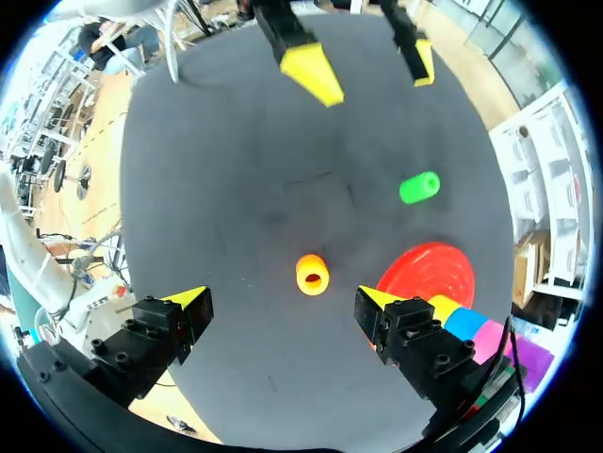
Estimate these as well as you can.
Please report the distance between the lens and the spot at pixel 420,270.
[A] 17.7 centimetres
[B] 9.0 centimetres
[A]
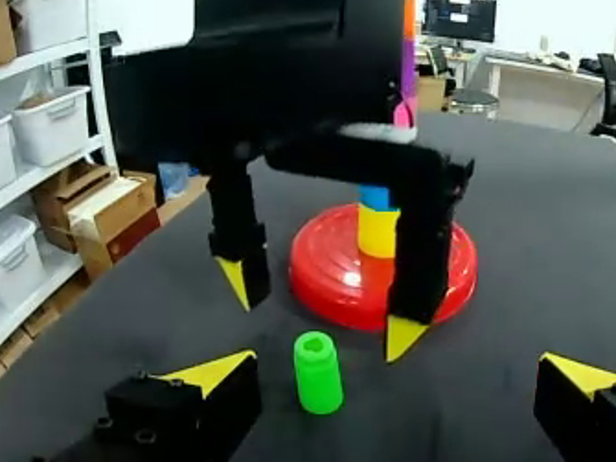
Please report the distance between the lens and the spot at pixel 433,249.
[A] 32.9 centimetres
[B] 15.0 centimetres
[B]
